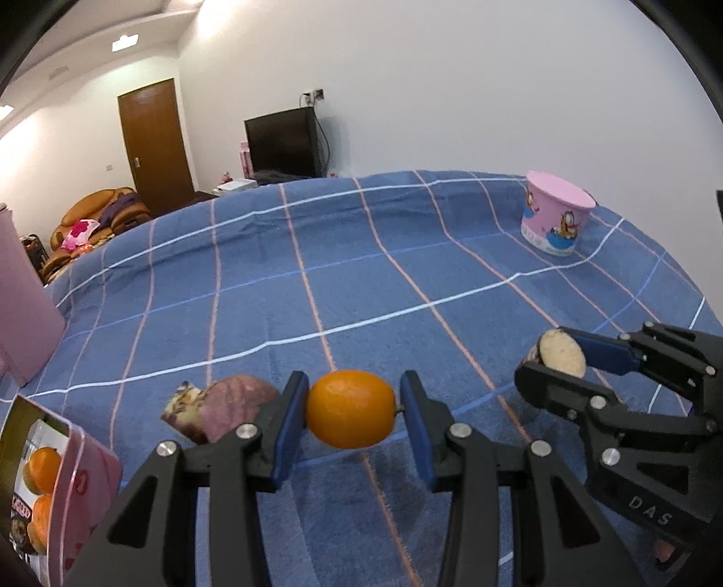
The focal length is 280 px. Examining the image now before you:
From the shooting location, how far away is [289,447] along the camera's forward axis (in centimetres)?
8.1

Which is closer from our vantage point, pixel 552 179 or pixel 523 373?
pixel 523 373

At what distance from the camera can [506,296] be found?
219 mm

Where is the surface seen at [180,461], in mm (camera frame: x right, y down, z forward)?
(-51, 46, 61)

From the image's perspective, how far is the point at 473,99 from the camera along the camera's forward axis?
2.417 feet

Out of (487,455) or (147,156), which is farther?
(147,156)

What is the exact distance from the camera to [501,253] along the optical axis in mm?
279

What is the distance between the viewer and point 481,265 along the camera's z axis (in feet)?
0.852

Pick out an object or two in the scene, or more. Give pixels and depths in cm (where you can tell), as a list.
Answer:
- small orange fruit (350,408): 10.0 cm
- blue checked cloth (361,280): 25.2 cm
- pink box (58,492)

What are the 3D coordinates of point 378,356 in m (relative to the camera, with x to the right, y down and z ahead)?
(0.017, 0.032, 0.183)

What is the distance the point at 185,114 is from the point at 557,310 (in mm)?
4555

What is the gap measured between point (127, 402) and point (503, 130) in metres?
1.164

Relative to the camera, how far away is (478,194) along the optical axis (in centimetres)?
32.7

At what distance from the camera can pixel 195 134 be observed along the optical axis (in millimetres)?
2711

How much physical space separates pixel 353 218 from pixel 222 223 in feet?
0.498

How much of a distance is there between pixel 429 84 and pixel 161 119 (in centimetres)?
388.8

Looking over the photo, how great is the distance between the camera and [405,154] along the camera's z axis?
112.0 centimetres

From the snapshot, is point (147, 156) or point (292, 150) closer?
point (292, 150)
